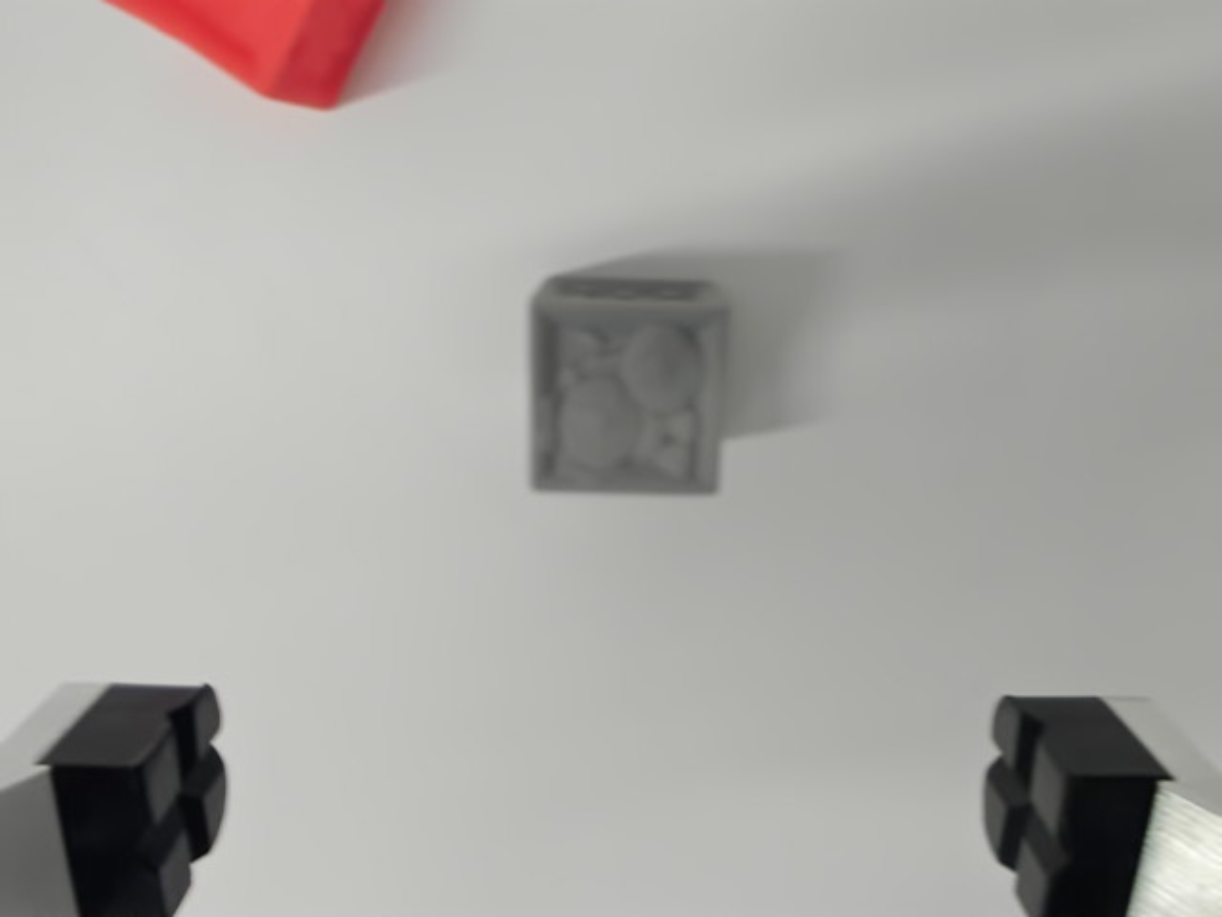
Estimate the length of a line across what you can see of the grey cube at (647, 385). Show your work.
True size ≈ 5.1 cm
Edges: (533, 382), (722, 387)
Size in the image = sqrt((722 - 533)^2 + (387 - 382)^2) = 189 px
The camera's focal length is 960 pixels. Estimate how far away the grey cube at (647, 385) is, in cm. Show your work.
Depth = focal length * true size / size in the image = 960 * 5.1 / 189 = 25.9 cm
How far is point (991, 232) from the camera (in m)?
0.30
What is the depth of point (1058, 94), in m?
0.29
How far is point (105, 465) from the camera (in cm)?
32.4
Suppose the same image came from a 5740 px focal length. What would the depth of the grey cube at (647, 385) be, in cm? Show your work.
Depth = focal length * true size / size in the image = 5740 * 5.1 / 189 = 154.9 cm
